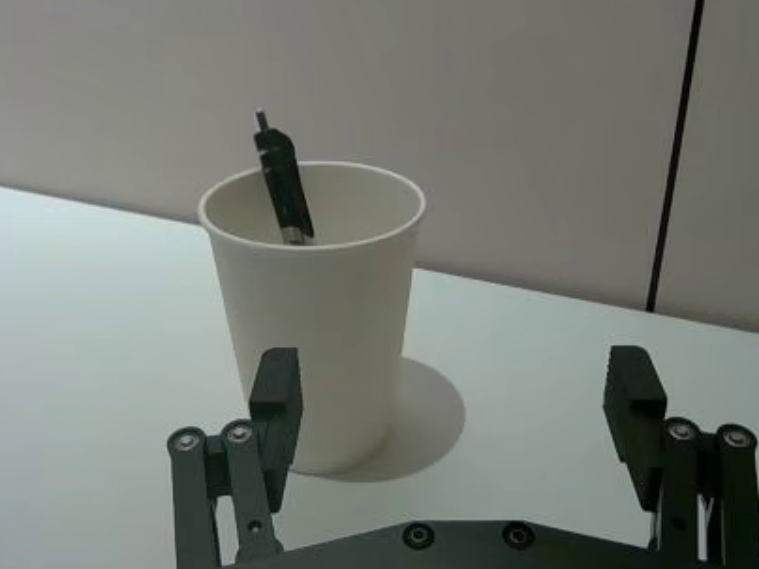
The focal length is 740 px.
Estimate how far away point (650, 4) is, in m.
0.379
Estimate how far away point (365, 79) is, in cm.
45.1
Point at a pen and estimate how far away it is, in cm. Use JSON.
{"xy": [277, 151], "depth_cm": 31.7}
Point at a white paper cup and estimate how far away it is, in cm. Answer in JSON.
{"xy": [331, 297], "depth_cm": 26.4}
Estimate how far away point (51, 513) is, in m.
0.288
